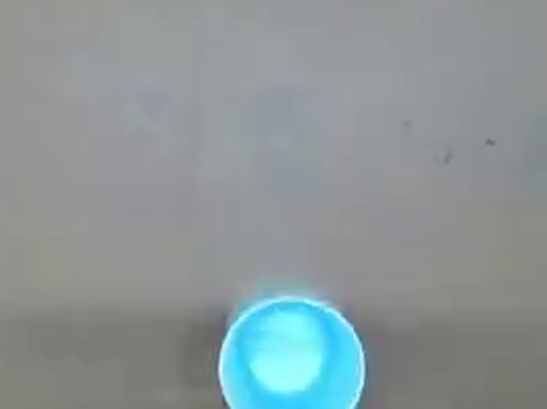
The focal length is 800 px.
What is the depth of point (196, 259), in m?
0.577
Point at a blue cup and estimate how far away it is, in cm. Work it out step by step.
Position in the image: (293, 368)
Opposite edges: (219, 368), (365, 368)
Size in pixels = 365 - 219 = 146 px
True size: about 9.6 cm
Distance from the camera = focal length * true size / size in pixels = 800 * 9.6 / 146 = 52.6 cm
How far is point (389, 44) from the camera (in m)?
0.560
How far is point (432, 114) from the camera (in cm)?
56.4
